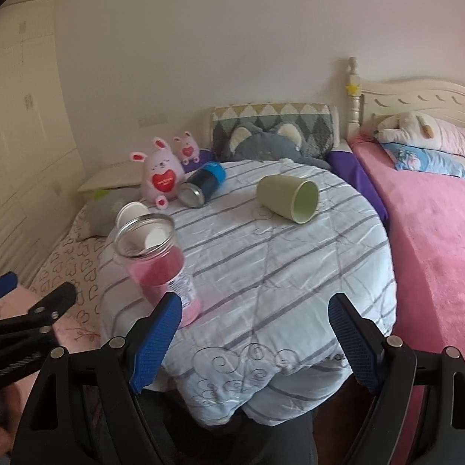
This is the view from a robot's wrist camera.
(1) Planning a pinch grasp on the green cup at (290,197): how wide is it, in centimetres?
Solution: 7.5 cm.
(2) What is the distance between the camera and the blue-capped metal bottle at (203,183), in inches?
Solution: 18.0 in.
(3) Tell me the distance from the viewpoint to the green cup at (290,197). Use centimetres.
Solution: 36.8 cm.
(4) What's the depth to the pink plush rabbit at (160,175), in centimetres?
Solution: 47.3 cm.
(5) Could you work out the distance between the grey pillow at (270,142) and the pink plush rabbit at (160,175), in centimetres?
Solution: 70.6 cm.
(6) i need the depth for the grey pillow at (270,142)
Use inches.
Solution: 40.7 in.
